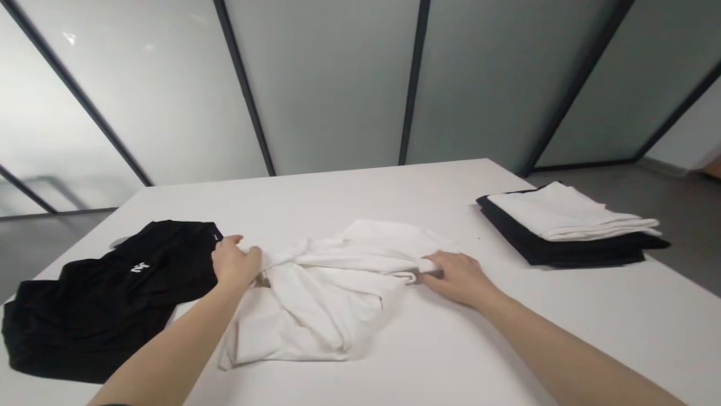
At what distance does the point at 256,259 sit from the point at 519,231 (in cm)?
49.5

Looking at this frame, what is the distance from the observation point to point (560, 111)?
7.318 feet

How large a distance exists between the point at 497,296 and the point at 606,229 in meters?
0.257

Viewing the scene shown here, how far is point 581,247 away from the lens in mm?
514

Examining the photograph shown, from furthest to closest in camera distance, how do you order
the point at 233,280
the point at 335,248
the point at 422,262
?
the point at 335,248 > the point at 422,262 > the point at 233,280

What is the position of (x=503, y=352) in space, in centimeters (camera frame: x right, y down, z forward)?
(19.1, 26.5, 34.8)

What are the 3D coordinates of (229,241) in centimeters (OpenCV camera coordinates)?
(-22.8, 8.7, 43.0)

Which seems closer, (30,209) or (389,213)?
(389,213)

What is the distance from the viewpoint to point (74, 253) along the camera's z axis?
533mm

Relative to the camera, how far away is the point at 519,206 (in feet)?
2.028

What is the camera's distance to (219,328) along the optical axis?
0.985ft

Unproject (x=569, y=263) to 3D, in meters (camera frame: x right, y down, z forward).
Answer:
(0.366, 0.149, 0.527)

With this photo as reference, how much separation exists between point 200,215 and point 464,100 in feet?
6.313

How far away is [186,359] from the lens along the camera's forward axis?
24.0cm

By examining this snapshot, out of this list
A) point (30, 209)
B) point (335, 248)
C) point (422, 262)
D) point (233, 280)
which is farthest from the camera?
point (30, 209)

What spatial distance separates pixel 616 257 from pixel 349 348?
1.701ft

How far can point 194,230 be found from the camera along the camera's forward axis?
0.622 m

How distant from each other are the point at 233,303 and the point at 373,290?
215 millimetres

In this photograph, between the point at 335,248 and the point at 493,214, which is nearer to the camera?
the point at 335,248

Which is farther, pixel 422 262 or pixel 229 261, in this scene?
pixel 422 262

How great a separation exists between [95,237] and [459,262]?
0.858m

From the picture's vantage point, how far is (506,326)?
34.8 centimetres

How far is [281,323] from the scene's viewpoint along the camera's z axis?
0.345 metres
